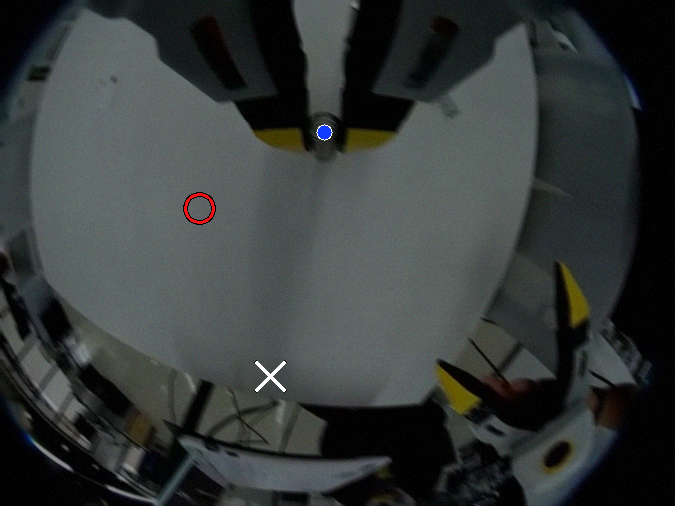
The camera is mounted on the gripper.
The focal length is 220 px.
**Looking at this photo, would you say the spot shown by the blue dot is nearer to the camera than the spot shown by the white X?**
yes

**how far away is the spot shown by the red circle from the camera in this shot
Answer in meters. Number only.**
0.201

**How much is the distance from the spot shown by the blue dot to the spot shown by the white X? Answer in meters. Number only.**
0.330

